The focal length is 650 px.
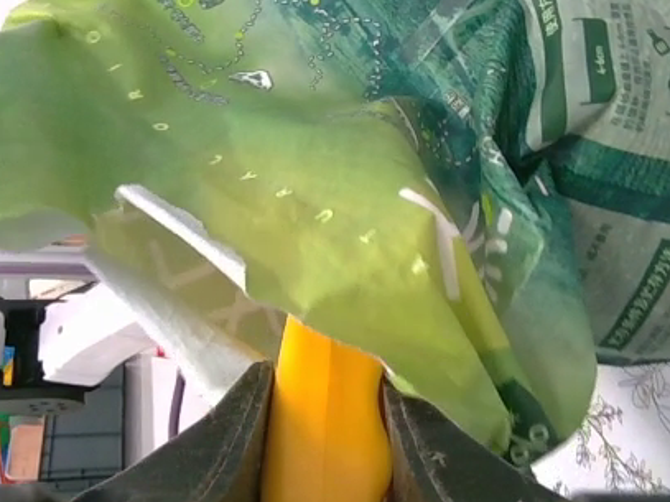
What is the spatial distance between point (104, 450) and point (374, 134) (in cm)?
262.4

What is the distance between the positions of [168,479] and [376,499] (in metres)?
0.037

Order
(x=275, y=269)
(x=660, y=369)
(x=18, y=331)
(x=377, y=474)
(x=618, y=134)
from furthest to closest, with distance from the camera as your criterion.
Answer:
(x=18, y=331) → (x=660, y=369) → (x=618, y=134) → (x=275, y=269) → (x=377, y=474)

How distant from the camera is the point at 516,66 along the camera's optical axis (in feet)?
0.474

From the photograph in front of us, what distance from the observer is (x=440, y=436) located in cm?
9.7

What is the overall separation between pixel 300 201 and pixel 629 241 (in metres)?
0.082

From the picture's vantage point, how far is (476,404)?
0.120m

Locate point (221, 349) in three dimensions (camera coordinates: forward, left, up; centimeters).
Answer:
(15.0, 2.7, -2.3)

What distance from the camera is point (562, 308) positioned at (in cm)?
13.5

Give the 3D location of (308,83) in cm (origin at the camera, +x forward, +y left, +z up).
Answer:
(14.9, 0.6, 3.8)

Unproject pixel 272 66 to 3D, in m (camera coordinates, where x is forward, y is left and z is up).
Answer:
(0.150, 0.014, 0.042)

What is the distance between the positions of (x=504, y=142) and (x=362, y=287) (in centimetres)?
5.3

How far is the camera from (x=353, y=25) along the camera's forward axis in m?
0.151

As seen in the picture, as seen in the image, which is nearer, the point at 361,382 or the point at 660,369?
the point at 361,382

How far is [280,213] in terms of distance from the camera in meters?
0.136

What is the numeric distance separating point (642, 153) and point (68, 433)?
2657 mm

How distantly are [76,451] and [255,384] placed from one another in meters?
2.625

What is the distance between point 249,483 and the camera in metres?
0.092

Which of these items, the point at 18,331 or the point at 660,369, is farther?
the point at 18,331

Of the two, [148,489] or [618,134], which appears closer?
[148,489]

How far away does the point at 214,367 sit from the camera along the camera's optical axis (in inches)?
5.88

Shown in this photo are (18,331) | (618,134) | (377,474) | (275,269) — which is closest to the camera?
(377,474)

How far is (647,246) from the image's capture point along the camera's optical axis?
15.7cm
